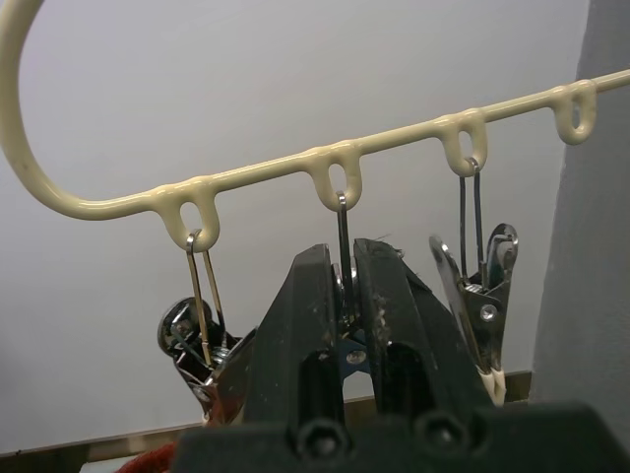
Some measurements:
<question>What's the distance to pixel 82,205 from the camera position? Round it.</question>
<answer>About 11 cm.</answer>
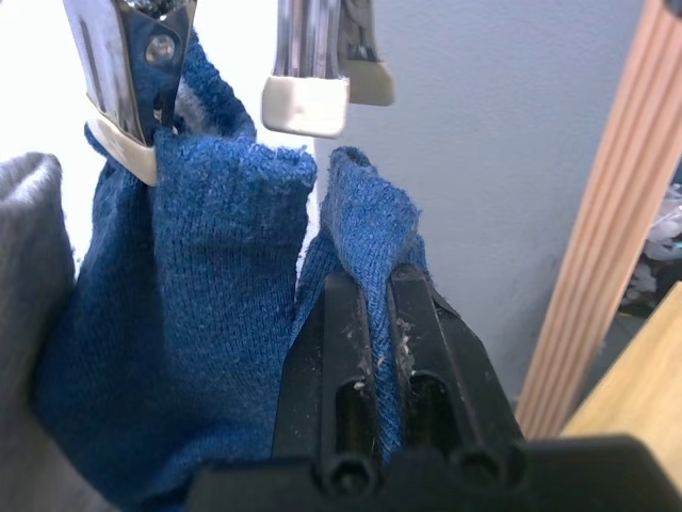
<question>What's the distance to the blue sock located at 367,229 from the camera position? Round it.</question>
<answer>About 9 cm.</answer>
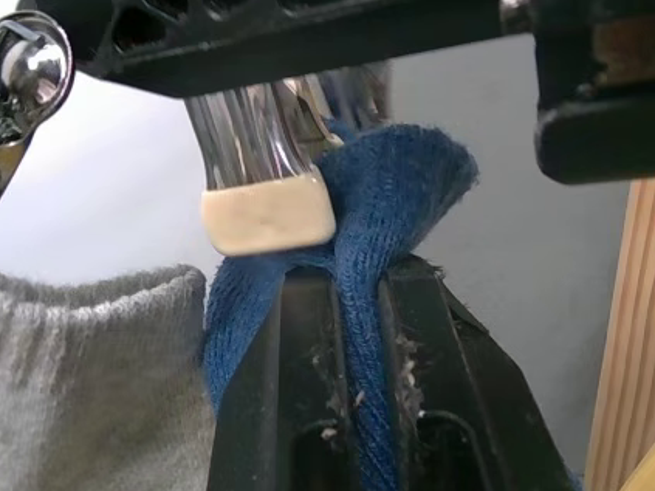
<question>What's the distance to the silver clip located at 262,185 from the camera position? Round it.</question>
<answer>About 9 cm.</answer>
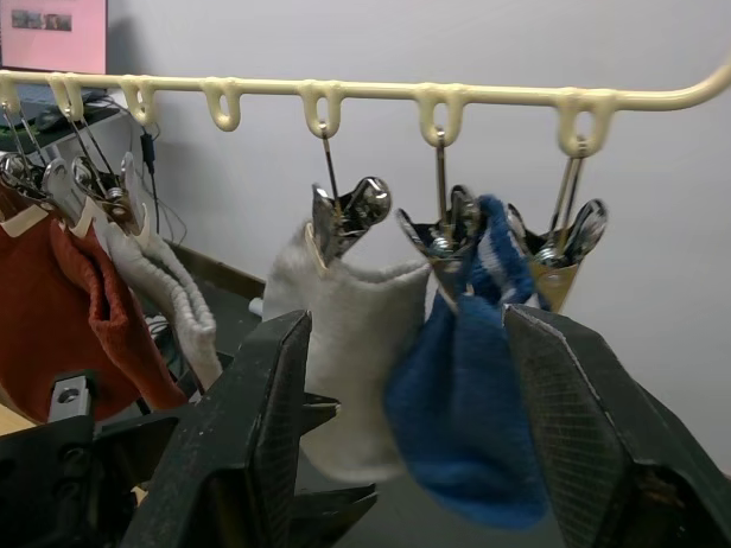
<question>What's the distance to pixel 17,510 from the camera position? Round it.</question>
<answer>About 13 cm.</answer>
